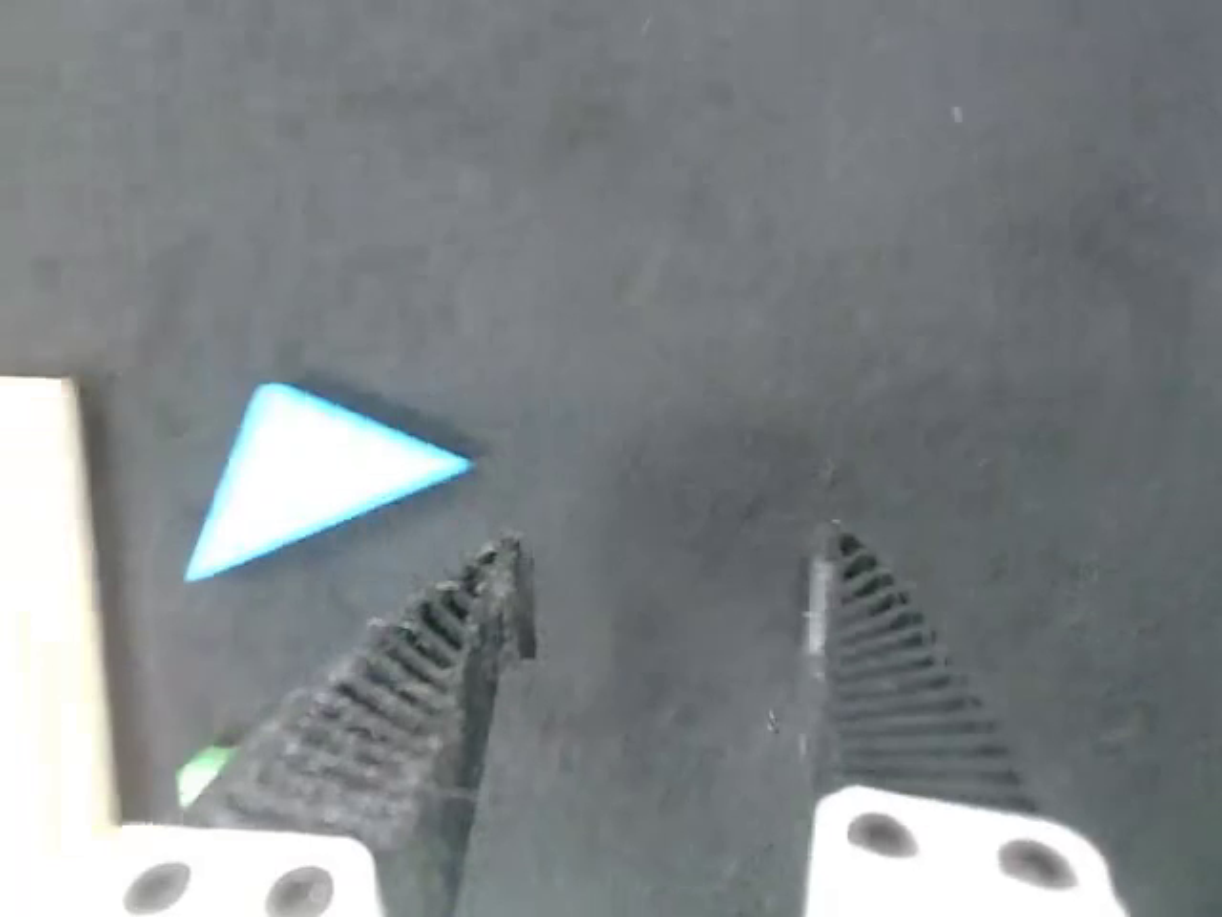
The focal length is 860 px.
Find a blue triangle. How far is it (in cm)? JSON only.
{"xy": [316, 476], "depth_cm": 13.6}
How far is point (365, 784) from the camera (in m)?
0.08
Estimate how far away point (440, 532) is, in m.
0.15
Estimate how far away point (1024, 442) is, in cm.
14.7
